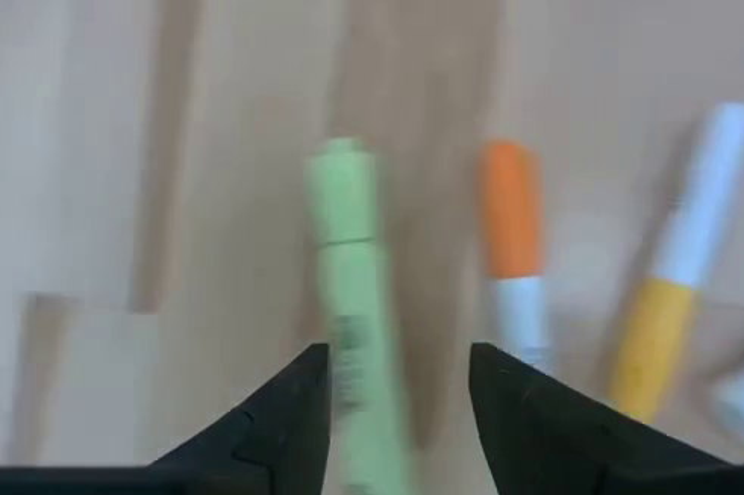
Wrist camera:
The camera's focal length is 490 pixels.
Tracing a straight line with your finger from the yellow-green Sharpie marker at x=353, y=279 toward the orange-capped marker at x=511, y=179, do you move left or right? right
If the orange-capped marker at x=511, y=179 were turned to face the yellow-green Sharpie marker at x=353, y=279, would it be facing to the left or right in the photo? left
